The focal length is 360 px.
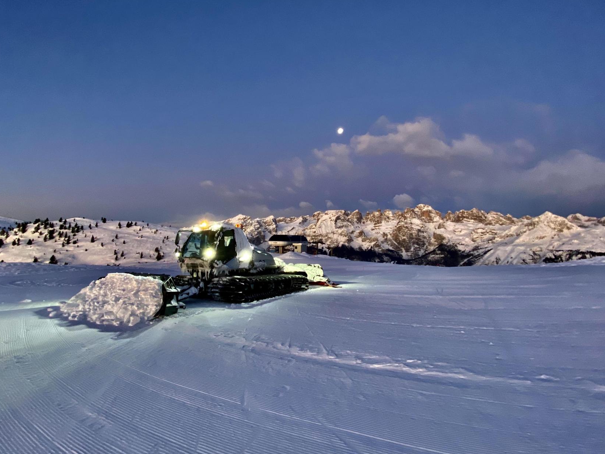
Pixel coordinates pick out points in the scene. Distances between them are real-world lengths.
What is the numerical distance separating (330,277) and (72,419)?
60.4 ft

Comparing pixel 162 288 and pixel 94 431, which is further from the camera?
pixel 162 288

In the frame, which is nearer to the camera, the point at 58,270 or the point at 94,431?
the point at 94,431

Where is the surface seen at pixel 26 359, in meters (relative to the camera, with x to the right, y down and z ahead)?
(-3.88, 1.87, 4.95)

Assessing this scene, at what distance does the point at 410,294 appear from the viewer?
38.8 ft

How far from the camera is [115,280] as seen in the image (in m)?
7.91

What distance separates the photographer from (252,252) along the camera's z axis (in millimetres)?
12428

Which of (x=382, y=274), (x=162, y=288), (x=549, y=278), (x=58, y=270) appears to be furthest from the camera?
(x=382, y=274)

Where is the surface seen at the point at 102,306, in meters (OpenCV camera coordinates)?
(-4.13, 1.66, 7.33)

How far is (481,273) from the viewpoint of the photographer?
67.0 feet

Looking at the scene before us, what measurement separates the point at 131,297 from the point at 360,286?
31.8ft

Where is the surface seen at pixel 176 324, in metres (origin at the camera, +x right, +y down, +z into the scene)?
(-2.56, 1.99, 7.28)

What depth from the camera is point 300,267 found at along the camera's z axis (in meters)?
16.7

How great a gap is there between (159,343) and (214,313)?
2780mm

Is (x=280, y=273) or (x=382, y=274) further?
(x=382, y=274)

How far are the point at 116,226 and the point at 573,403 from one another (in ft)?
106

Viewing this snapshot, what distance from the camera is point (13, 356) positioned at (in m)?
5.07

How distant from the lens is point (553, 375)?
4297 mm

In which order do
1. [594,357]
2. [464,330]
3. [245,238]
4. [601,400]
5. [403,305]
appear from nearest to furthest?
[601,400], [594,357], [464,330], [403,305], [245,238]

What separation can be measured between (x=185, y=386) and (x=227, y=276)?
21.3 ft

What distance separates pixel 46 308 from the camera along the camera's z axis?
8561mm

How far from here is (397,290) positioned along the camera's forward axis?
13267 millimetres

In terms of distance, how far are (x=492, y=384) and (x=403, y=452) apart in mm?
1917
